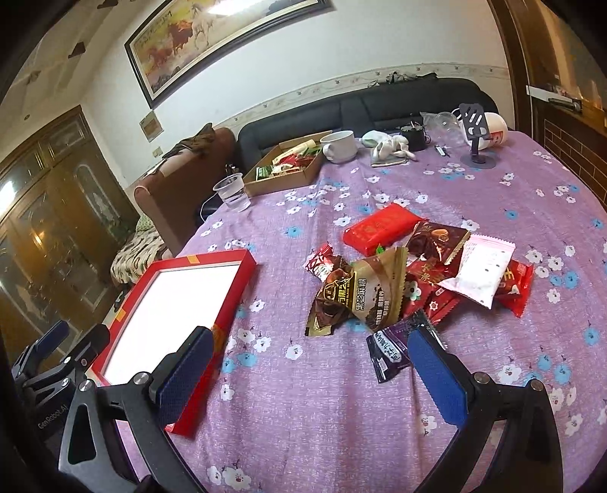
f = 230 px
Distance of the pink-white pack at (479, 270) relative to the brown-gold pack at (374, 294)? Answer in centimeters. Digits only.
9.4
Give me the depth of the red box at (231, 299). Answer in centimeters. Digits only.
27.5
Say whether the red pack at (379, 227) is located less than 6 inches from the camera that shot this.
no
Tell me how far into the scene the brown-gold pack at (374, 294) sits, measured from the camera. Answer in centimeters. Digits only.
18.8
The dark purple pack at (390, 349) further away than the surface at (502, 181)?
no
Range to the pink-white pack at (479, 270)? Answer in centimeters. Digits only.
15.5
